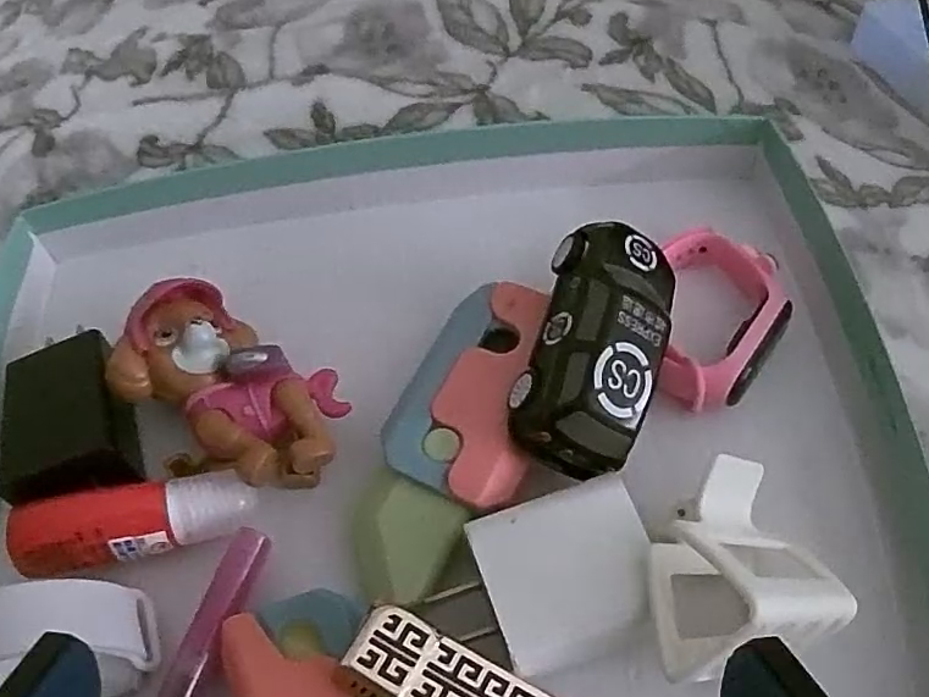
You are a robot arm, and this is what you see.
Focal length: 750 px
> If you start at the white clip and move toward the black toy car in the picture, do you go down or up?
Up
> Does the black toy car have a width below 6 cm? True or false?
True
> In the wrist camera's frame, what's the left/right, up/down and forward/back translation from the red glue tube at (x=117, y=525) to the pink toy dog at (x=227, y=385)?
2.9 cm to the right, 3.9 cm up and 1.6 cm forward
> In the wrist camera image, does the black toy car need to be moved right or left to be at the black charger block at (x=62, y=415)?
Left
